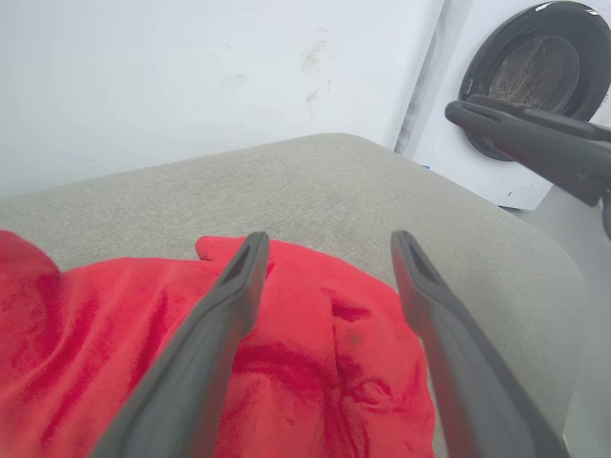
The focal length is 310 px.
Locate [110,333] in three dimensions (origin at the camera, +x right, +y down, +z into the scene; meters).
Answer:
(-0.099, 0.053, 0.169)

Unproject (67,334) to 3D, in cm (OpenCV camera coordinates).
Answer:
(-11.5, 5.1, 16.0)

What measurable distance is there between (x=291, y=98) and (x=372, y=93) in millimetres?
277

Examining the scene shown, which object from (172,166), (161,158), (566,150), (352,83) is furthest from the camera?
(352,83)

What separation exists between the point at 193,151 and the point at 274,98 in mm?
198

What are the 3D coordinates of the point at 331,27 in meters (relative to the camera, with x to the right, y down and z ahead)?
(0.053, -0.428, 0.639)

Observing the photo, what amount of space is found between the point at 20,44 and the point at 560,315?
705 millimetres

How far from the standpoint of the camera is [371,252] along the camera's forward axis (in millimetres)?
333

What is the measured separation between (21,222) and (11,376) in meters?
0.216

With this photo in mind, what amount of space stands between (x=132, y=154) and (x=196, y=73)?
0.567 feet

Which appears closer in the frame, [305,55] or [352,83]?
[305,55]

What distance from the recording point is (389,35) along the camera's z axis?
719 mm

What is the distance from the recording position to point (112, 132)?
0.506 m

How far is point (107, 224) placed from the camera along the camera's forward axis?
30.6cm

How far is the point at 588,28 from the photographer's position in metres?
0.634

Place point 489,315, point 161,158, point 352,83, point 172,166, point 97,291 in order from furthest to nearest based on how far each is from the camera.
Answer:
1. point 352,83
2. point 161,158
3. point 172,166
4. point 489,315
5. point 97,291

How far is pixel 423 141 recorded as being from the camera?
867 millimetres

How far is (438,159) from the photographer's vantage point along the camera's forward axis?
0.892 metres

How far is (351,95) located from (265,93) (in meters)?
0.258

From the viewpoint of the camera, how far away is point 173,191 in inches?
14.53

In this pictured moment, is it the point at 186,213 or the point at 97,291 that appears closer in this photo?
the point at 97,291

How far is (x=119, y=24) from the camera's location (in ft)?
1.423

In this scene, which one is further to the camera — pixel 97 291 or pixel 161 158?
pixel 161 158
